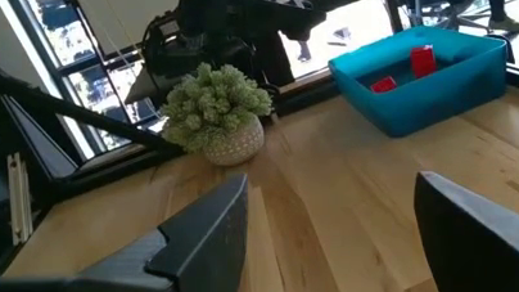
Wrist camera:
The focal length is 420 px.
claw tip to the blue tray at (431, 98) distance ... 438mm
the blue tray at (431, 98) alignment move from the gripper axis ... right: 156mm, down: 102mm
